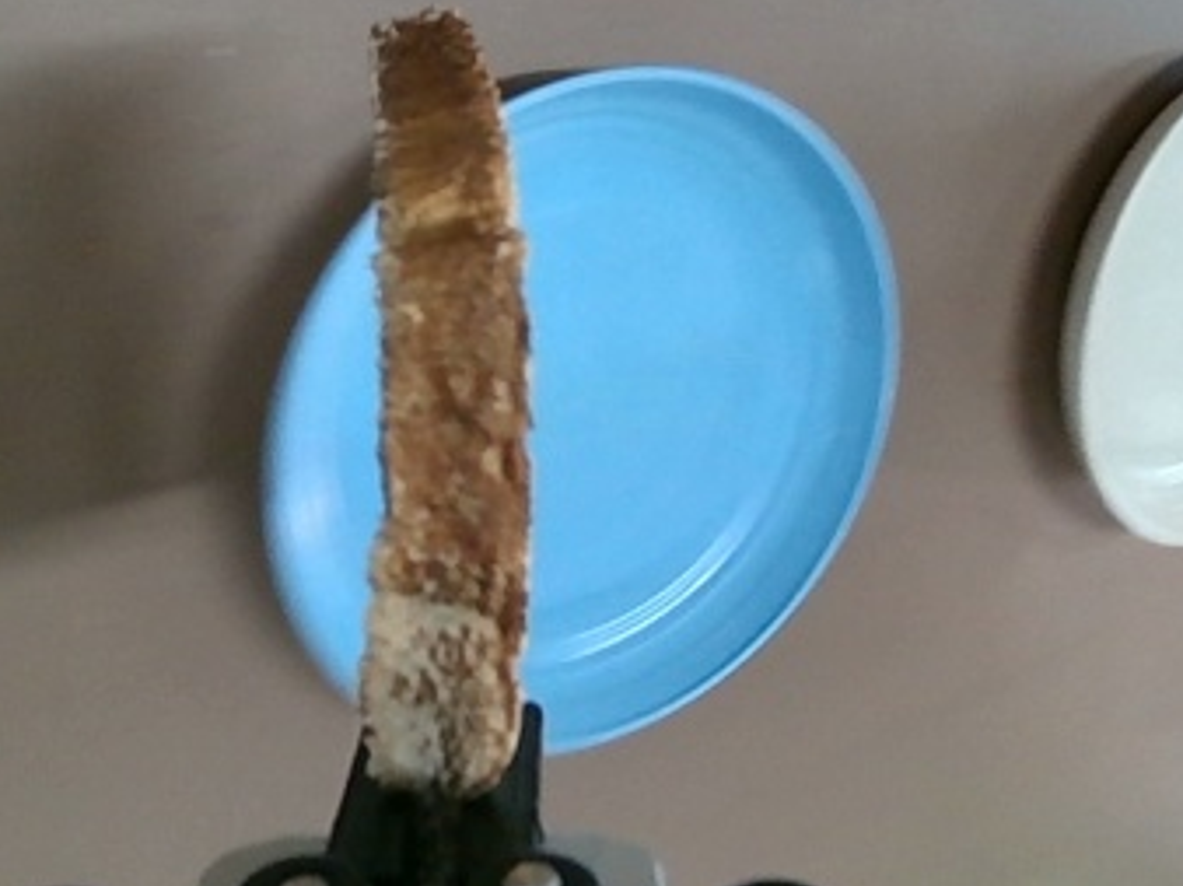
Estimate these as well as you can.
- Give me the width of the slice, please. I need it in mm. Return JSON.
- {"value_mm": 14}
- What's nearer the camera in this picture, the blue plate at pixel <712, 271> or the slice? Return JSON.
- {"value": "slice"}
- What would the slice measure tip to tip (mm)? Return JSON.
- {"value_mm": 85}
